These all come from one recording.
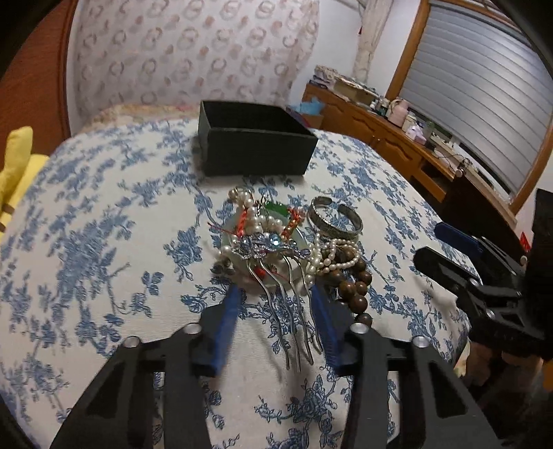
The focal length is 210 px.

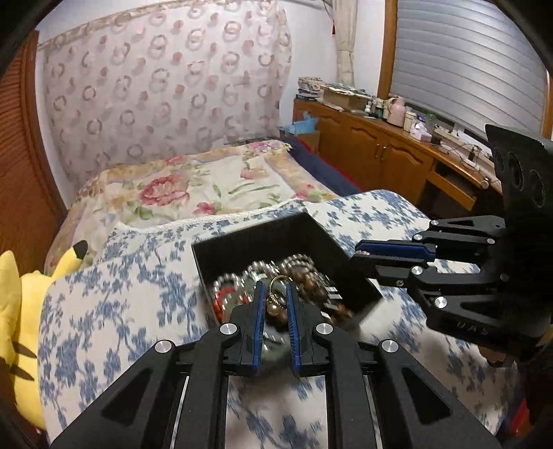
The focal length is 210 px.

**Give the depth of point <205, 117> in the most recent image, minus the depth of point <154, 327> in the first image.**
151.8 cm

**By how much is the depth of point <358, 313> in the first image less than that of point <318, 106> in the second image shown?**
150.7 cm

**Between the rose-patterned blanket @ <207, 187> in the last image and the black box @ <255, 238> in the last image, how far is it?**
78.1 cm

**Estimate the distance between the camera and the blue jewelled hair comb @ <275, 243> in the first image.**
14.5 cm

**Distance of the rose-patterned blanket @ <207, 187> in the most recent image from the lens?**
91.2 cm

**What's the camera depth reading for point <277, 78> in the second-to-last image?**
170.2 cm

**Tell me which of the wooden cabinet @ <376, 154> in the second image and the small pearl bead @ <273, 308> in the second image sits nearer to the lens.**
the small pearl bead

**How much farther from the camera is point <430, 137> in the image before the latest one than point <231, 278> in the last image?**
101.2 cm

